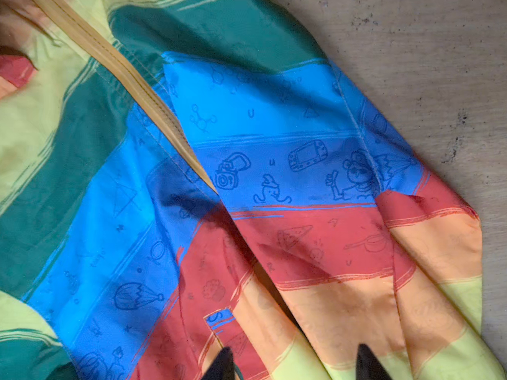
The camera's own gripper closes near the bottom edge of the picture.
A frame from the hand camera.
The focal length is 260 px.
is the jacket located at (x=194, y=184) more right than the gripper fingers no
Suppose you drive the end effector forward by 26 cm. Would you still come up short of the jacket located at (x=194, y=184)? no
